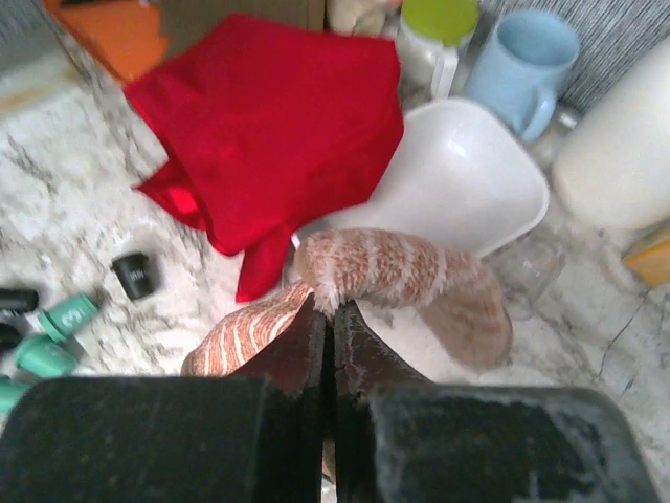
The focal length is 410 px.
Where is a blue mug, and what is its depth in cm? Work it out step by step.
Pixel: (529, 55)
Edges: (483, 50), (561, 89)
Size in pixels = √((561 - 483)² + (89 - 50)²) = 87 px
True size ≈ 9.2 cm
Depth = focal length × true size / size in pixels = 410 × 9.2 / 87 = 43.4 cm
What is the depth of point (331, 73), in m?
0.413
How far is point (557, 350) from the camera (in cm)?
40.7
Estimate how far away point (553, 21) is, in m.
0.436
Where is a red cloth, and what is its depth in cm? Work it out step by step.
Pixel: (275, 119)
Edges: (169, 213), (367, 38)
Size in pixels = √((367 - 169)² + (213 - 38)²) = 264 px
True size ≈ 27.3 cm
Depth = focal length × true size / size in pixels = 410 × 27.3 / 264 = 42.4 cm
